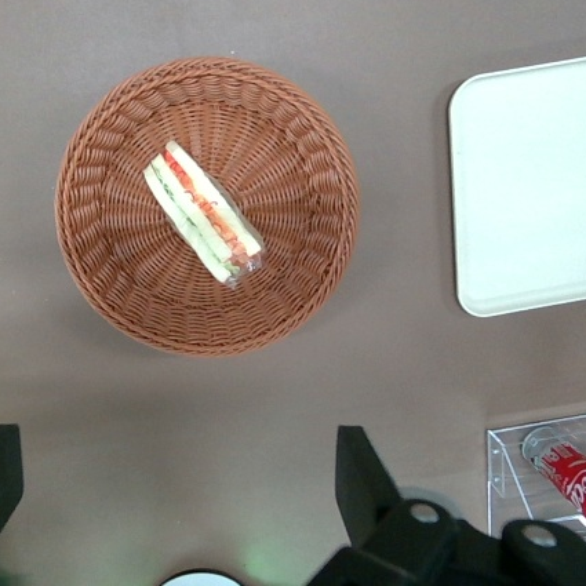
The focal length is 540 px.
> Tool tip moves 25 centimetres along its heading. Still short of the basket at column 248, row 124 afterwards?
A: No B: Yes
B
> how much to move the arm left or right and up or down so it lines up with the basket at column 248, row 124
A: 4.0 centimetres right / 12.6 centimetres up B: 4.0 centimetres left / 12.6 centimetres up C: 4.0 centimetres right / 12.6 centimetres down D: 4.0 centimetres left / 12.6 centimetres down
A
